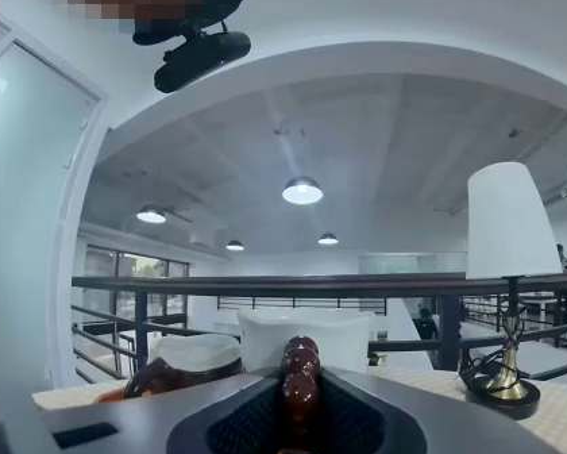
**What's the depth to pixel 312,170? Measure in m. Number only.**
3.96

**Which has more distance from the camera: pixel 284,106 or pixel 436,211?**
pixel 436,211

**Distance of pixel 444,249 relative to pixel 219,119? Measure in m. Number only.**
5.97

**How far into the scene is pixel 385,187, counting from the camera? Measure in m. Number only.**
4.24

